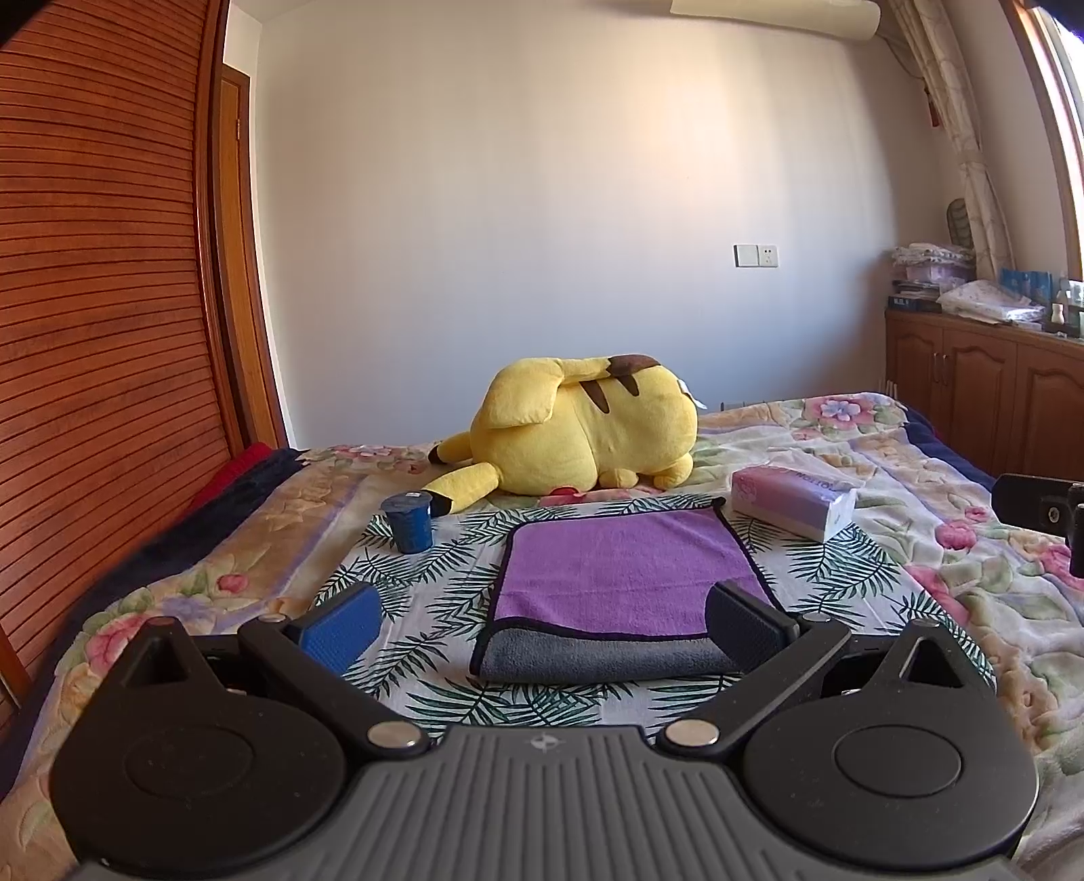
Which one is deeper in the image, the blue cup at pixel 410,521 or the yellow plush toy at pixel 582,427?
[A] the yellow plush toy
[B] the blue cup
A
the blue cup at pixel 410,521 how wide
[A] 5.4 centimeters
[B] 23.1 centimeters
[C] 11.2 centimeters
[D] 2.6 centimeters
A
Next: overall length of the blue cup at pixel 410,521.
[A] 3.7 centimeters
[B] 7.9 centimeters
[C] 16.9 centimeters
B
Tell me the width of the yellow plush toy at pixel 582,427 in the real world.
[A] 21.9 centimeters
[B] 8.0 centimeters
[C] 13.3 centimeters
A
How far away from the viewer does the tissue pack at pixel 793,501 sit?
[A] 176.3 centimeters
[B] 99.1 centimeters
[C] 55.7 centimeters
C
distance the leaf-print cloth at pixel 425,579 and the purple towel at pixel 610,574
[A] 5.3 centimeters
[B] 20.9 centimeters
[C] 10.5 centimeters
B
